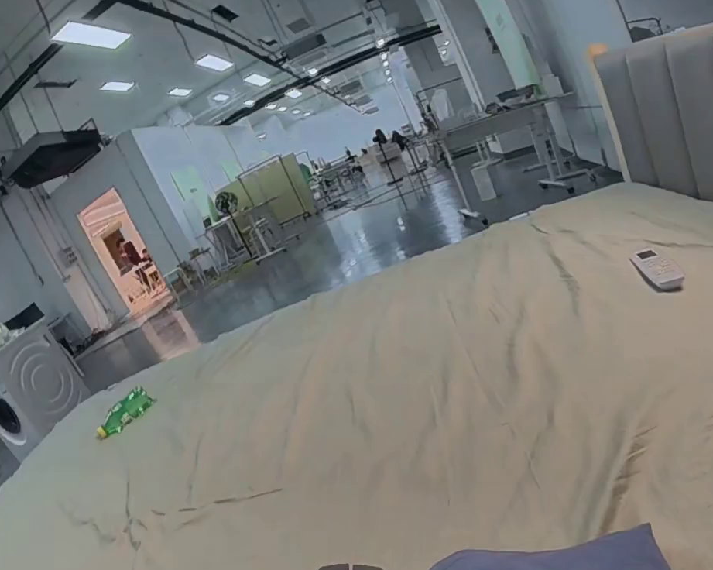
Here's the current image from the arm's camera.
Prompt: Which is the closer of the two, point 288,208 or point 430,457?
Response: Point 430,457.

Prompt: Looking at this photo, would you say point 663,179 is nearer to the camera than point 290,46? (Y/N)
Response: Y.

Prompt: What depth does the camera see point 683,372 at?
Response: ~15 inches.

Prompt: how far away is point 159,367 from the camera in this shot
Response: ~50 inches.

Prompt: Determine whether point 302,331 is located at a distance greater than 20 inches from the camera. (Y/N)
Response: Y.

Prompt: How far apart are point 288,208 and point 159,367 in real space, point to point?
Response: ~236 inches.

